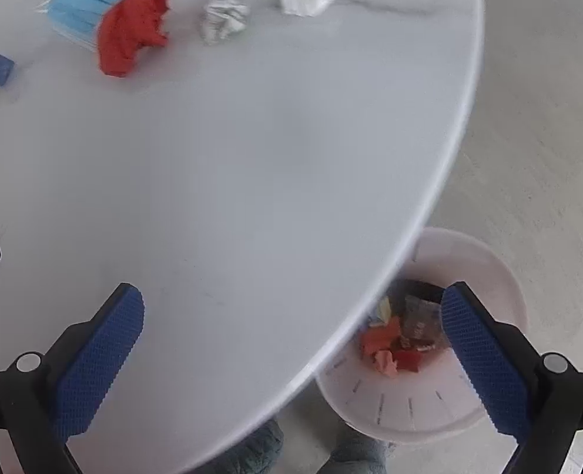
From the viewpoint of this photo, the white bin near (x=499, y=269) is 36 centimetres away.
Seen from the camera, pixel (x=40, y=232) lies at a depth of 23 centimetres.
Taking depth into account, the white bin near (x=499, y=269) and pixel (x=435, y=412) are 19 centimetres apart.
